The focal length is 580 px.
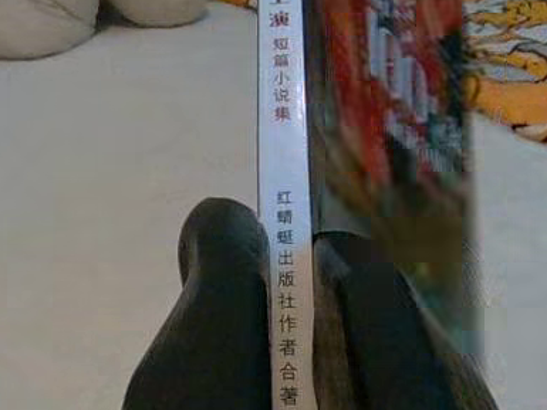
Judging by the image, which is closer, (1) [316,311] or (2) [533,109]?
(1) [316,311]

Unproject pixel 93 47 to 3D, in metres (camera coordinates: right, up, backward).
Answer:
(-0.309, 0.269, -0.966)

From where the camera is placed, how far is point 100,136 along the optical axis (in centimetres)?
69.2

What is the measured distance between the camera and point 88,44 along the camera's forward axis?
981 millimetres

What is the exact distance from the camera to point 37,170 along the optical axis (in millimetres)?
626

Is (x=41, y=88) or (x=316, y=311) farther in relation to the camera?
(x=41, y=88)

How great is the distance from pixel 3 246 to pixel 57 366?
170 mm

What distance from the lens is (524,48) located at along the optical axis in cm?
86.2

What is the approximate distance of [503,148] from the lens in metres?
0.652

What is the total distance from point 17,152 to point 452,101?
578mm

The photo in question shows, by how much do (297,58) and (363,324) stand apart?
2.30 inches

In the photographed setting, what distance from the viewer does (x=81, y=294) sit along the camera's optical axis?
1.484ft

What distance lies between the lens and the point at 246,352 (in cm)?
6.6

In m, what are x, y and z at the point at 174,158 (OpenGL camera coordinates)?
(-0.112, 0.052, -0.644)

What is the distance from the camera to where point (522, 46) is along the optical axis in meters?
0.866

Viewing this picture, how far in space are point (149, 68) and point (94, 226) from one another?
0.409 m

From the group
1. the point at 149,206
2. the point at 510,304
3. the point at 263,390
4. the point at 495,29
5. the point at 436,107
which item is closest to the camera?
the point at 263,390

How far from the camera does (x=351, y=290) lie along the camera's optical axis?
77 millimetres

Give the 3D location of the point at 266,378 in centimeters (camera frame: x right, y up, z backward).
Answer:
(-0.1, -2.0, -6.5)

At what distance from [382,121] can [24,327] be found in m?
0.350

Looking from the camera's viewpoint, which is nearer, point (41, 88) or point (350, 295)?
point (350, 295)

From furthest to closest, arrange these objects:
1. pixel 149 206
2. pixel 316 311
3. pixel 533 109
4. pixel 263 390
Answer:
pixel 533 109
pixel 149 206
pixel 316 311
pixel 263 390

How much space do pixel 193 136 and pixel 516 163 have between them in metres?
0.358
